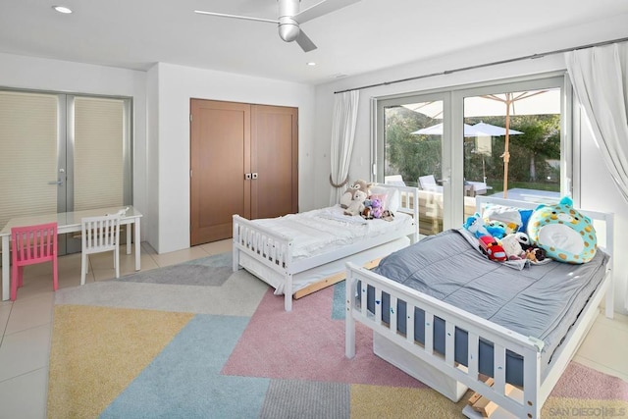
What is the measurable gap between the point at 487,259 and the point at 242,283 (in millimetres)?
2314

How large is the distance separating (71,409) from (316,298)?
1.92 m

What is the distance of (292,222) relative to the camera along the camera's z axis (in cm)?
396

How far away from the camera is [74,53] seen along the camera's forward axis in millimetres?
3977

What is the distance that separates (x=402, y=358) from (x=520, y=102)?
297 cm

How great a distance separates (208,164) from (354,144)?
2.22 m

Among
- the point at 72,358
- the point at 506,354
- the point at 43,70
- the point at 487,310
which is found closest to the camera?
the point at 506,354

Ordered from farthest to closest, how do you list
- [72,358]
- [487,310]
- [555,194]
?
[555,194] → [72,358] → [487,310]

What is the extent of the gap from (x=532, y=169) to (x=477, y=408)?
269 cm

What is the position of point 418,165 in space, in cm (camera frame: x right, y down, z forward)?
(141, -60, 460)

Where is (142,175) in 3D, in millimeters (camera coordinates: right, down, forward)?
(-2524, -506, 5027)

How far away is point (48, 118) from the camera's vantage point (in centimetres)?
432

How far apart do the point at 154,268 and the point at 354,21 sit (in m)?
3.39

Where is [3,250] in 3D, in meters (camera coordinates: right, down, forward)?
(-2.78, 0.37, 3.06)

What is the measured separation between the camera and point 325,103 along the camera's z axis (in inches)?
228

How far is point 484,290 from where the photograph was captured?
2.06m

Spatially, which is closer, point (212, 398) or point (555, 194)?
point (212, 398)

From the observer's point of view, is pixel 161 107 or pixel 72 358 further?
pixel 161 107

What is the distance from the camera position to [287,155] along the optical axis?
579 centimetres

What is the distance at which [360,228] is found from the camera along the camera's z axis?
3.66 meters

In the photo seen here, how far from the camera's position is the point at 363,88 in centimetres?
504

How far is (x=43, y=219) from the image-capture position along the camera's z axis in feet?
12.2
